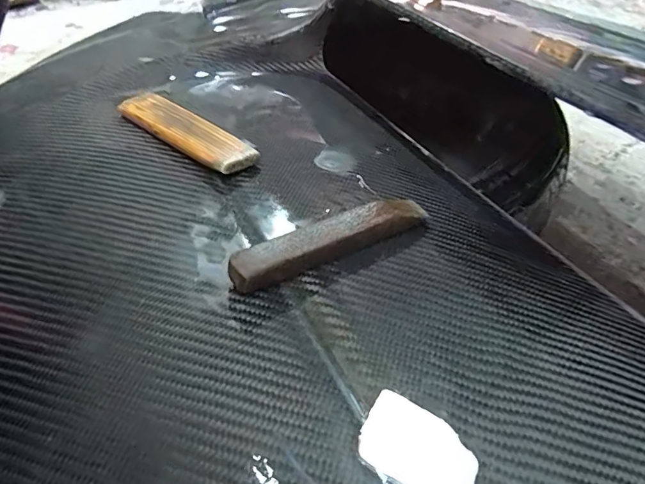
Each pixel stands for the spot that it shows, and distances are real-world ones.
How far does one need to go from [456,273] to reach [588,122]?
83.1 centimetres

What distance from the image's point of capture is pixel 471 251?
0.361 metres

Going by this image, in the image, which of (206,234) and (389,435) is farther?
(206,234)

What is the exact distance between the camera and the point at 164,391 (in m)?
0.321

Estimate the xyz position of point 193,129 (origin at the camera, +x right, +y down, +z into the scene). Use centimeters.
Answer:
(-10.2, -8.9, 35.2)

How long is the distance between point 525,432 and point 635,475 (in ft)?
0.240

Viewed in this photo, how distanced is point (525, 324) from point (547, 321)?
0.016m

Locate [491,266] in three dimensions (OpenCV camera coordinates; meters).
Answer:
(0.135, 0.019, 0.356)

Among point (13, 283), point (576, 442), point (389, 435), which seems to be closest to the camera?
point (389, 435)

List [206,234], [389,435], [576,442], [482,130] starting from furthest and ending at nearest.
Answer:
1. [482,130]
2. [576,442]
3. [206,234]
4. [389,435]

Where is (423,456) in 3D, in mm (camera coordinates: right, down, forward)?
(42, 89, 184)

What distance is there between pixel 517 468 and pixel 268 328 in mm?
204

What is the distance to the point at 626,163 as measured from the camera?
0.933 metres

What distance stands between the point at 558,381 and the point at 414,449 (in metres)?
0.201

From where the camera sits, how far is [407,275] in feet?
1.222

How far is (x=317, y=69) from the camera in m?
0.526

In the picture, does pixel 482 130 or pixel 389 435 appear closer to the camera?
pixel 389 435

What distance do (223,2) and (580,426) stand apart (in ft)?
2.375

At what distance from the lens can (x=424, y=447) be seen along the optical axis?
18.6cm

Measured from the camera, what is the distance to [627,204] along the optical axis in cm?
83.7

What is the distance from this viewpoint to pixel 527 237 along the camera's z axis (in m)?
0.344

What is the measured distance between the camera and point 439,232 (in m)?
0.365

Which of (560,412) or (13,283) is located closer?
(560,412)
